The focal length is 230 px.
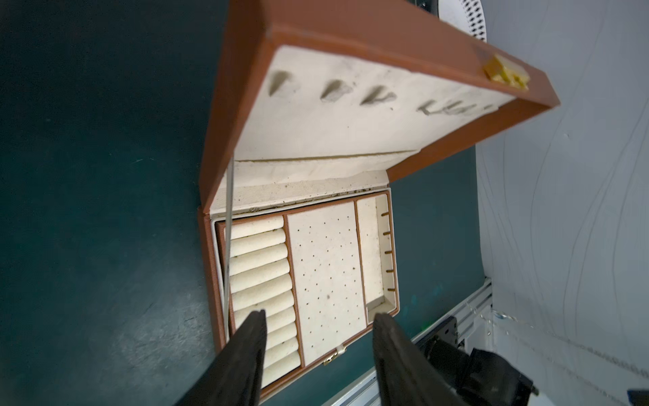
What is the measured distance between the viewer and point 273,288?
0.695 feet

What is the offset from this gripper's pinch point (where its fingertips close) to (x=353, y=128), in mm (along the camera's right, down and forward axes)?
(21, -92, 52)

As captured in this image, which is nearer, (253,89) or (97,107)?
(253,89)

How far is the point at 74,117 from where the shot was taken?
0.599ft

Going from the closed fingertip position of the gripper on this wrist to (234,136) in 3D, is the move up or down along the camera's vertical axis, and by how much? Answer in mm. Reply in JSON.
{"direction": "up", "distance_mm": 71}

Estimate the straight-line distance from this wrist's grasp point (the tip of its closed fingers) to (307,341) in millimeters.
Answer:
162

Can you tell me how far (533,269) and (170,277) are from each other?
0.735 m

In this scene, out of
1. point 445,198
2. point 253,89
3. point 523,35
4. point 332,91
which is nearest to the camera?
point 253,89

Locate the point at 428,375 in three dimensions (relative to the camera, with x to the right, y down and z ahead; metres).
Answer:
(0.029, 0.046, 0.062)

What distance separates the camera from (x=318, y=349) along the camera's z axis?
0.784 ft

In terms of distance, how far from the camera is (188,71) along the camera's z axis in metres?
0.226

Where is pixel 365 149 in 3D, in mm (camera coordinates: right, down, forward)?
(40, -39, 201)

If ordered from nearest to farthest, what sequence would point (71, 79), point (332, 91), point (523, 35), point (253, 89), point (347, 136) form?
1. point (253, 89)
2. point (332, 91)
3. point (347, 136)
4. point (71, 79)
5. point (523, 35)

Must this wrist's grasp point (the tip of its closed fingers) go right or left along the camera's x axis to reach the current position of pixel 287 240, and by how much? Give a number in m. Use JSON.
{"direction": "left", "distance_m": 0.033}

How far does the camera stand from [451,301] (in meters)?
0.509

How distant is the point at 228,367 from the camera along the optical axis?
6.8 cm

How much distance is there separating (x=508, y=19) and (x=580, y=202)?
42.5 cm

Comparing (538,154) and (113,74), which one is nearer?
(113,74)

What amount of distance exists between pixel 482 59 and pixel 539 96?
83 mm

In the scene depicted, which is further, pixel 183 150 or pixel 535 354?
pixel 535 354

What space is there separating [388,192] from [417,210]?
0.560 feet

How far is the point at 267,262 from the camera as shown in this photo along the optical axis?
210 mm

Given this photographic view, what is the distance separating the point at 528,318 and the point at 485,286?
10.3 cm

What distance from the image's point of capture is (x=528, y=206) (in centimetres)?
54.0

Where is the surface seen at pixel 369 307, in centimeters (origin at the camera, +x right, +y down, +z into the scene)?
(6.4, 13.6, 29.7)

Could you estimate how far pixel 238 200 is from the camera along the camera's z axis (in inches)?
7.74

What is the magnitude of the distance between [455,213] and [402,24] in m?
0.532
